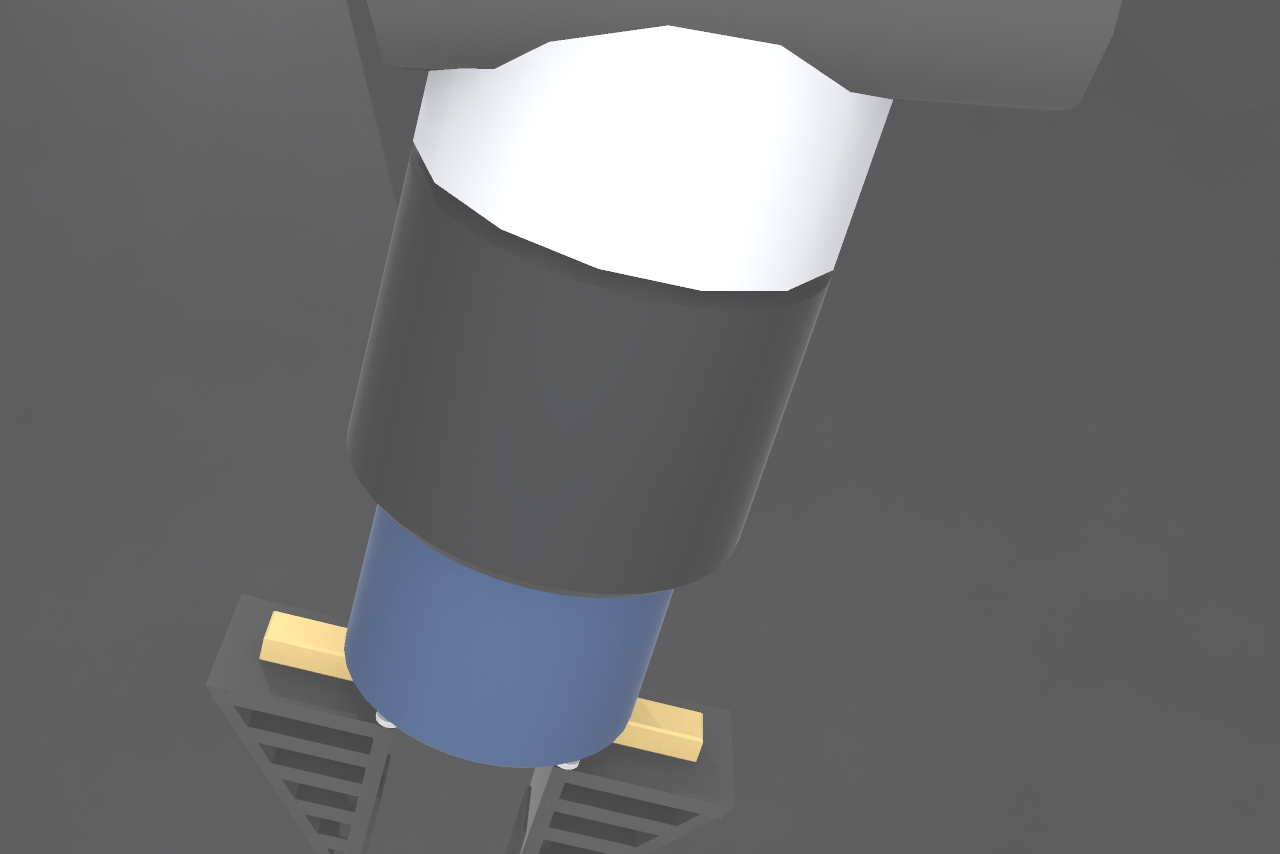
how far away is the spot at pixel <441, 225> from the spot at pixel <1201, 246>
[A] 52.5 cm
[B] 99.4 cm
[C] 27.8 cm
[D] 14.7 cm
A
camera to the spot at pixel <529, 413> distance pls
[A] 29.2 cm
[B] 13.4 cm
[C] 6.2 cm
A
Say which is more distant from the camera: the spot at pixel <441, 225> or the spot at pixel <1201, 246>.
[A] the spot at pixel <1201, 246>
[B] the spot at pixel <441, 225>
A
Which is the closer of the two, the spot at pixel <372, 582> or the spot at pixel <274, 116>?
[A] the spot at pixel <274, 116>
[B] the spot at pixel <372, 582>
B
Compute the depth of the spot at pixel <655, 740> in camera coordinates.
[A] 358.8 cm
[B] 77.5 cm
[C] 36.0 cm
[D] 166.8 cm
C
